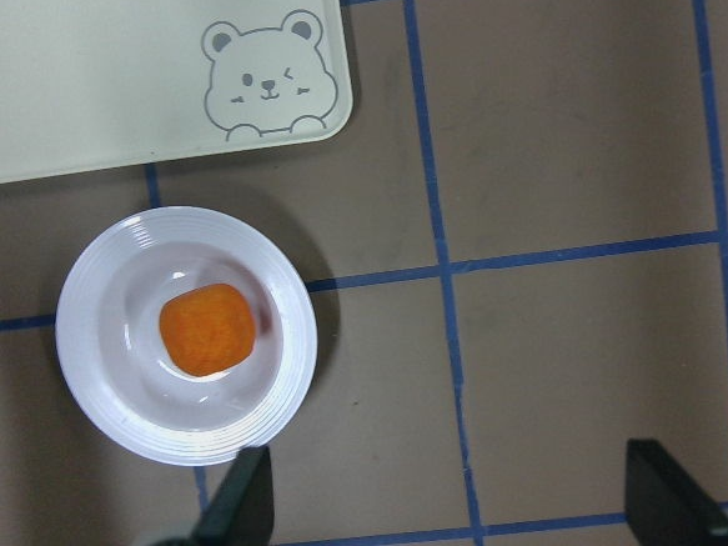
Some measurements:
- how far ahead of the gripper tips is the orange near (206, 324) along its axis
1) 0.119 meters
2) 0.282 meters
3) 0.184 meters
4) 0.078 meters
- 2
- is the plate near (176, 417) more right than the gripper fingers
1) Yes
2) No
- 2
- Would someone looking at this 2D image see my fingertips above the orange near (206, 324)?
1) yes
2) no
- 2
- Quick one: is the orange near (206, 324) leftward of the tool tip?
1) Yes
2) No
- 1
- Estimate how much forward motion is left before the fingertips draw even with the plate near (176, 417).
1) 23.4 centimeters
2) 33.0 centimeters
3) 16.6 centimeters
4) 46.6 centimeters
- 2
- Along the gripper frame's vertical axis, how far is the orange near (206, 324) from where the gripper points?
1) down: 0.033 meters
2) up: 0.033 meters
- 1
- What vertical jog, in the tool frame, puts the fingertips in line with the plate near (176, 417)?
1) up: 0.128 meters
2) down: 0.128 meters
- 2
